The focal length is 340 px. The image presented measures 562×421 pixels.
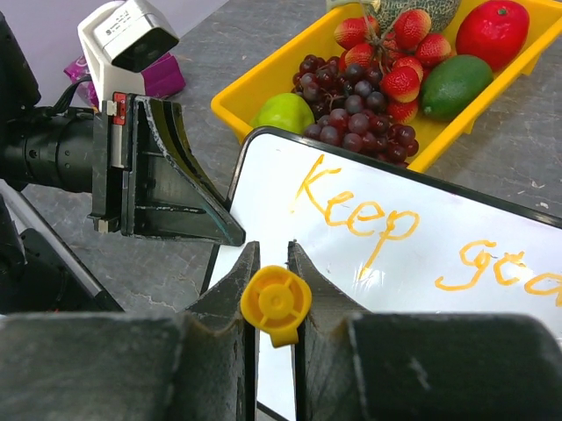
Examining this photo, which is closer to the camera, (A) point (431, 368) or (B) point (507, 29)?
(A) point (431, 368)

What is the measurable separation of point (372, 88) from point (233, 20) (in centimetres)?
36.0

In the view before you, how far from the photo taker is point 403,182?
0.709ft

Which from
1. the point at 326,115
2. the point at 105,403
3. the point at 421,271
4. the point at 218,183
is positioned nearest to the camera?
the point at 105,403

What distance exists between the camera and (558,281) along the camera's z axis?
18.9 cm

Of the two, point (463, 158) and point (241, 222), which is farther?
point (463, 158)

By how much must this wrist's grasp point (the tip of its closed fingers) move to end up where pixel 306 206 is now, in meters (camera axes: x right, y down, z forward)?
(0.021, -0.021, 0.092)

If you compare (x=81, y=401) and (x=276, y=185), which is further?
(x=276, y=185)

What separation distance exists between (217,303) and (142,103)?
7.33 inches

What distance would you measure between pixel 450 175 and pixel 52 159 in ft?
1.230

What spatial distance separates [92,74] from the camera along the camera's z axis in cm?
21.8

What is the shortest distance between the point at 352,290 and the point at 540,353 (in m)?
0.206

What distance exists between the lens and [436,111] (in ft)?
1.252

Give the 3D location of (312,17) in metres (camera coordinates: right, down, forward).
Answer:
(0.055, -0.324, 0.571)

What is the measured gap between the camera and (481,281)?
203 mm

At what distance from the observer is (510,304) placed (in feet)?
0.648

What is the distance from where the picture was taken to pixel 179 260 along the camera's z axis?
0.380 m

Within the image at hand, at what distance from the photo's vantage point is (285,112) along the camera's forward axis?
1.233 ft

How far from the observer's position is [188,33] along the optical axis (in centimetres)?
61.3

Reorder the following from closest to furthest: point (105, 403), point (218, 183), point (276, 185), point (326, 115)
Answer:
point (105, 403) → point (276, 185) → point (326, 115) → point (218, 183)

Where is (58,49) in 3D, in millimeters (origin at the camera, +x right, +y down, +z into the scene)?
(-351, -256, 538)

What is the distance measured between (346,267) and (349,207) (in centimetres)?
4.1

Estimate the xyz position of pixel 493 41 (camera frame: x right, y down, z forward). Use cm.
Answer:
(24.9, -19.7, 39.5)

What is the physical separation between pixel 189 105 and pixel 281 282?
0.480m

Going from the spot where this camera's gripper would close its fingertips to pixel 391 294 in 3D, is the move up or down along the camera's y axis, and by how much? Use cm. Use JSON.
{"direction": "down", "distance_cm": 3.6}

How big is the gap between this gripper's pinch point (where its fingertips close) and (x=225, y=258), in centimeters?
12.9

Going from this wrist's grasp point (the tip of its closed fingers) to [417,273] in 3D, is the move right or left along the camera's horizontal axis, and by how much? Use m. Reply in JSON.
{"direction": "right", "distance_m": 0.090}
